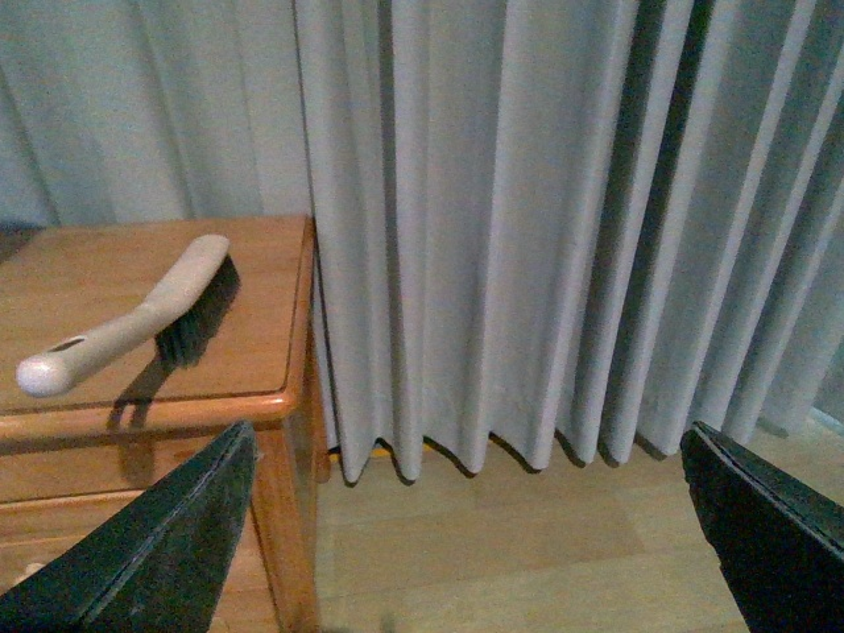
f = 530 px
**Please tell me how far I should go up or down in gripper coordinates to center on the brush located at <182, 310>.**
down 5.1 in

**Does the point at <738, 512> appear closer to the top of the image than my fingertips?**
no

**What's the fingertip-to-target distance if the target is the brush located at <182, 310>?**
14.8 in

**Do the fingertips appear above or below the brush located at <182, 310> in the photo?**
below

